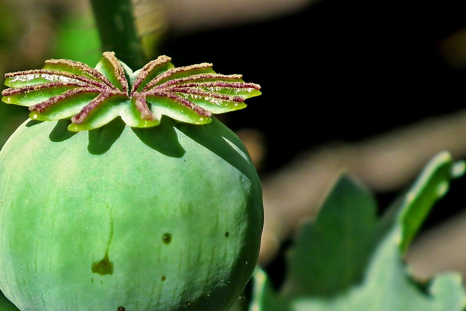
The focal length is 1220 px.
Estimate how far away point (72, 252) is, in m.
0.18
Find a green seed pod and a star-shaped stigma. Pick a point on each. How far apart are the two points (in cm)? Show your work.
Green seed pod: pixel (123, 225), depth: about 17.8 cm
Star-shaped stigma: pixel (125, 93), depth: about 18.5 cm
Difference in the image plane: about 2.0 cm
Depth difference = 18.5 - 17.8 = 0.7 cm
Straight-line distance = sqrt(difference in the image plane^2 + depth difference^2) = sqrt(2.0^2 + 0.7^2) = 2.1 cm
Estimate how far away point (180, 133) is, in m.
0.18
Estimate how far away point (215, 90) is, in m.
0.19
